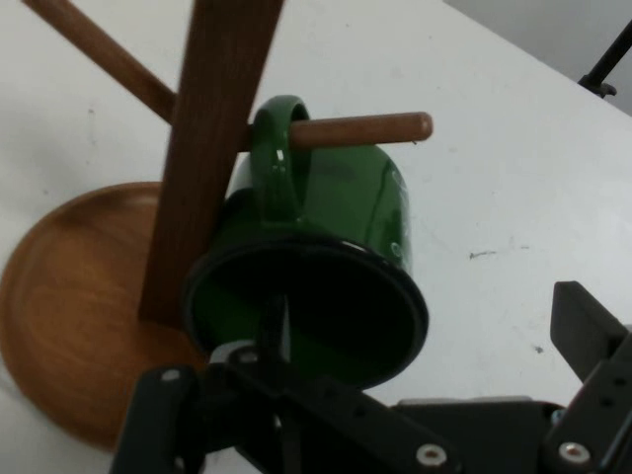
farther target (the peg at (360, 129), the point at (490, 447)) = the peg at (360, 129)
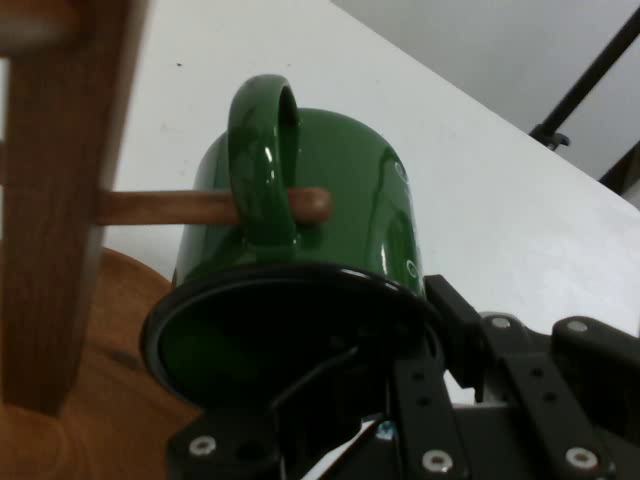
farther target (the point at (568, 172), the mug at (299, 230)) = the point at (568, 172)
